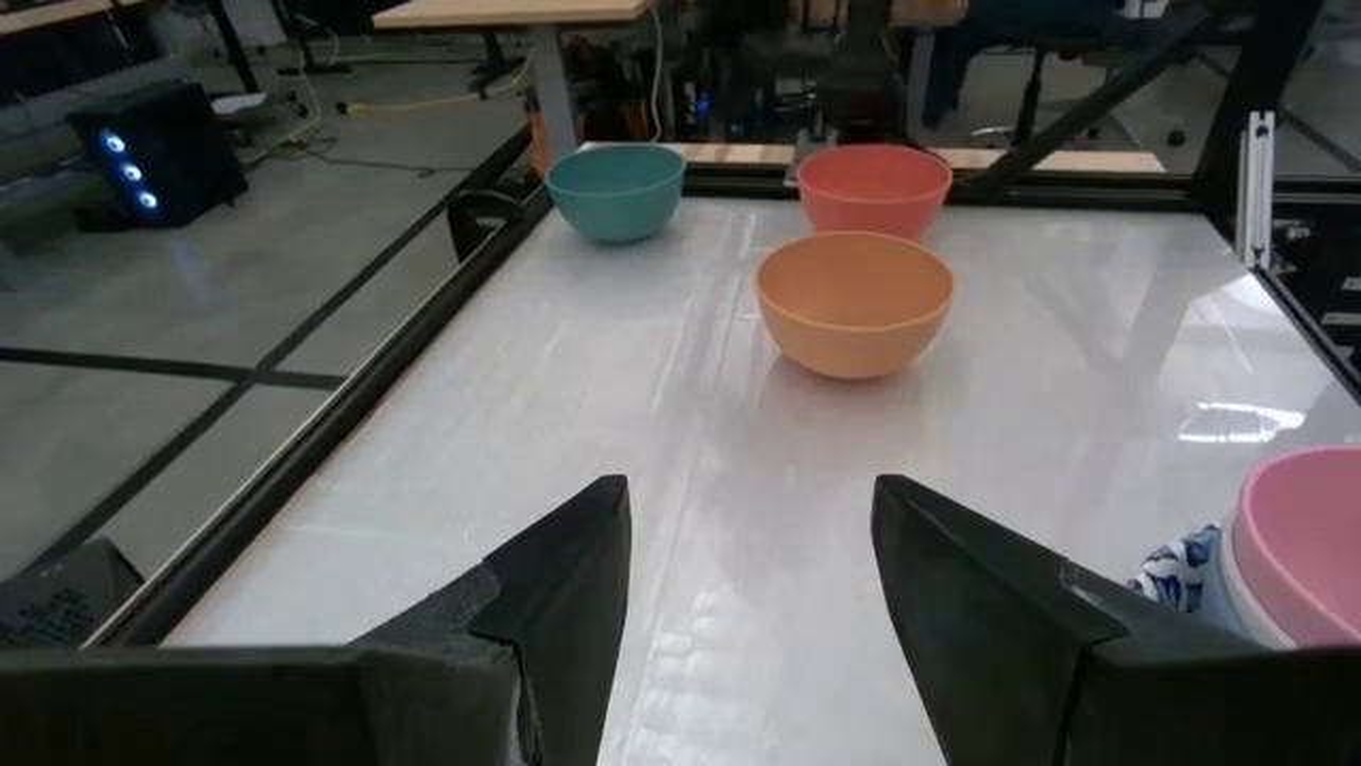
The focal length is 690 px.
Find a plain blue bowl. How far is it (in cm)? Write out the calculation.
Location: (622, 171)
Opposite edges: (551, 193), (681, 193)
Apparent span = 681 − 551 = 130 px
Real span ≈ 13.4 cm
Depth = focal length × real span / apparent span = 690 × 13.4 / 130 = 71.1 cm
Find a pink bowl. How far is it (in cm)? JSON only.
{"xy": [853, 173], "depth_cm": 71.7}
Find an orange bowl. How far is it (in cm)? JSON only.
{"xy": [853, 286], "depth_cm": 58.1}
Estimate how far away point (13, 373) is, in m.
2.081
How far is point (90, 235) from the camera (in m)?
2.853
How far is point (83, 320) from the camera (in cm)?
229.4
